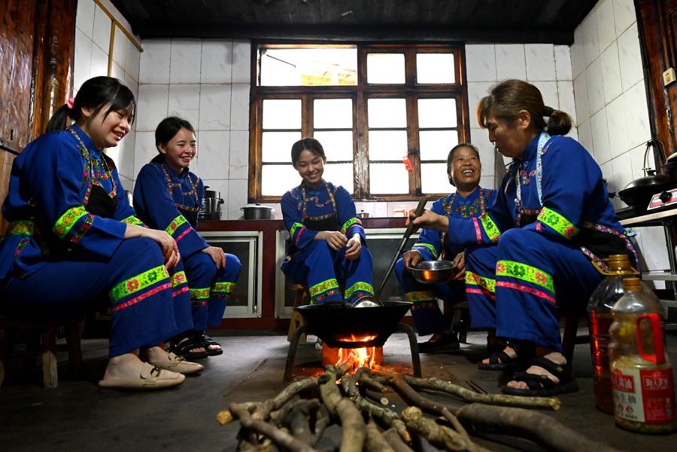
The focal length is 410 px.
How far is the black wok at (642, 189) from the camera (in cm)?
254.5
